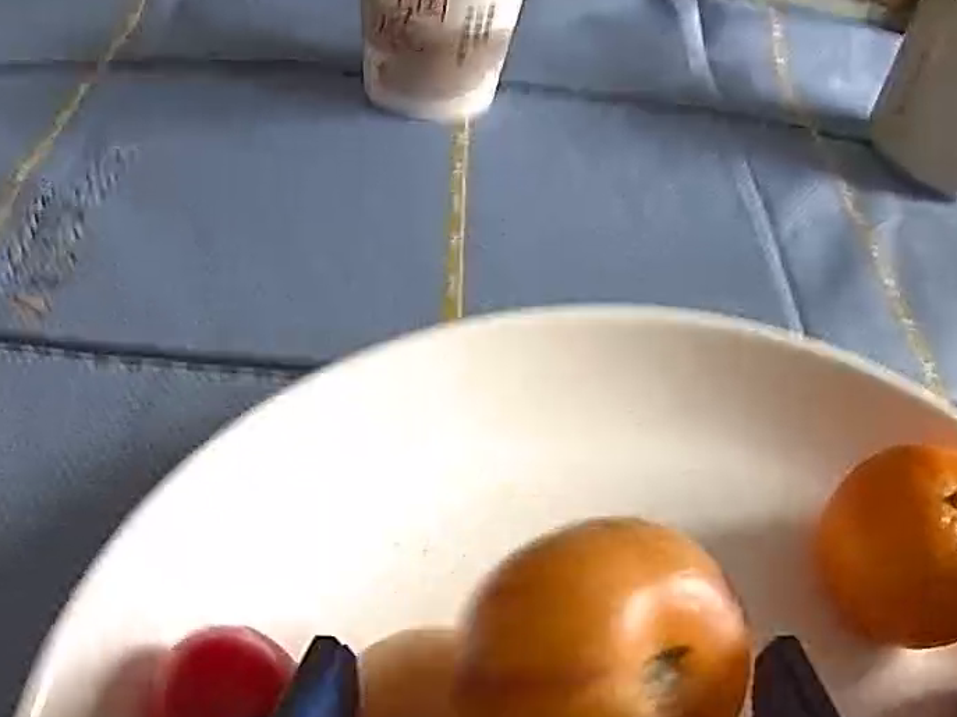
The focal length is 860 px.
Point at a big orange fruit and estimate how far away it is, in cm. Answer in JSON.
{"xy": [602, 663], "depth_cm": 10.5}
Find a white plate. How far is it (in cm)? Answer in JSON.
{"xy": [344, 503], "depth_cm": 17.1}
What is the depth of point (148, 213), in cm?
24.5
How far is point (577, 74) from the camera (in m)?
0.343
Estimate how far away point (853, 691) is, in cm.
18.2
